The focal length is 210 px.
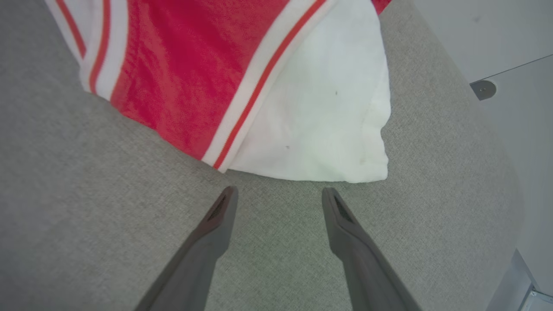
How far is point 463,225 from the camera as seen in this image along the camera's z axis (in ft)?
0.693

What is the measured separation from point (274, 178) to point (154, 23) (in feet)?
0.388

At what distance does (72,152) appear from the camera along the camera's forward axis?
0.126 metres

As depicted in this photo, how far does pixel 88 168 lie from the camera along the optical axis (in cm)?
12.8

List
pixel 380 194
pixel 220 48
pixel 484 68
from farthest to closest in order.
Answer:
pixel 484 68
pixel 380 194
pixel 220 48

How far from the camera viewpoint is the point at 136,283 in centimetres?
13.5

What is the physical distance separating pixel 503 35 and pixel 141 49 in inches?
19.03

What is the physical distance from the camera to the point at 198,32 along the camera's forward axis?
0.122 metres

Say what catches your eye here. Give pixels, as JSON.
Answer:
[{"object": "floor", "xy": [531, 129]}]

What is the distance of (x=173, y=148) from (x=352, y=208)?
0.458 feet

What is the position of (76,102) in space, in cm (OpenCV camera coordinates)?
(-12.3, -4.3, 12.6)

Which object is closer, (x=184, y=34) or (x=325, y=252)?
(x=184, y=34)

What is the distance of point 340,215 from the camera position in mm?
89

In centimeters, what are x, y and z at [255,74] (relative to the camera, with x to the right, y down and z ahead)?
(-1.3, -5.8, 12.6)

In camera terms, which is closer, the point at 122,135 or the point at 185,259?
the point at 185,259

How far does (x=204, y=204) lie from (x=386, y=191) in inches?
5.83

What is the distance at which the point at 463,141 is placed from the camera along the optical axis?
217mm

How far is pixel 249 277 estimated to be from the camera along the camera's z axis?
0.152 metres
